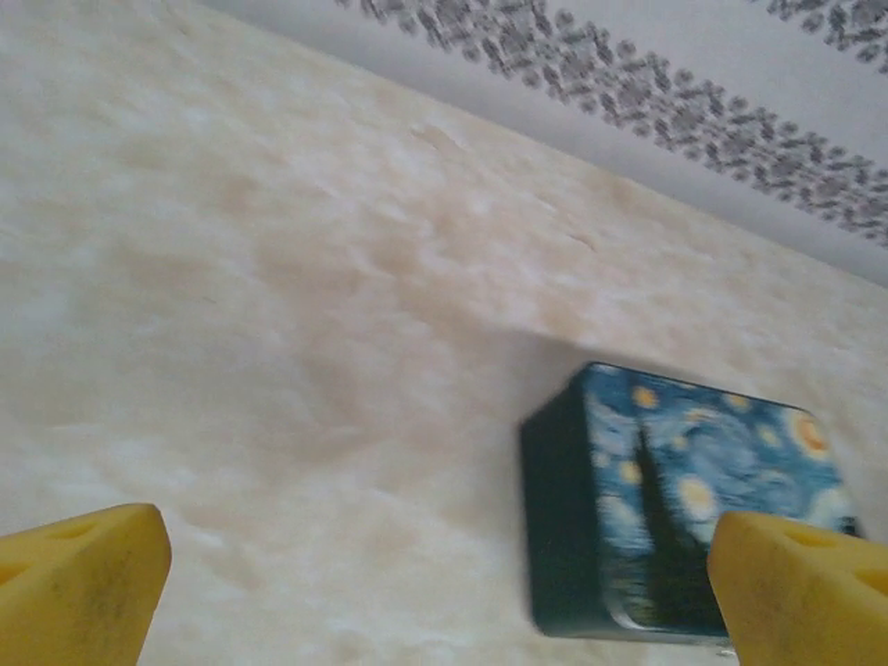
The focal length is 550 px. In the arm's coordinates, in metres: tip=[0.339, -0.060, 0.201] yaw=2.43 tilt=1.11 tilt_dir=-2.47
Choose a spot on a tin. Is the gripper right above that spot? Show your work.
Tin: at (694, 500)
Where the gripper would land: (278, 648)
Gap right in the picture ≈ 0.179 m
Gap up in the picture ≈ 0.066 m
Picture right, in the arm's axes = (cos(yaw), sin(yaw)) = (cos(2.43), sin(2.43)) = (-0.757, 0.653)
Picture up, in the arm's axes = (-sin(yaw), cos(yaw)) = (-0.653, -0.757)
Move = gap right · picture right + gap up · picture up = 0.179 · (-0.757, 0.653) + 0.066 · (-0.653, -0.757) = (-0.179, 0.067) m
New position = tip + move = (0.339, -0.060) + (-0.179, 0.067) = (0.160, 0.007) m
Distance to move = √((-0.179)² + 0.067²) = 0.191 m
Lined up (within 0.02 m)? 0.191 ≥ 0.02, so no
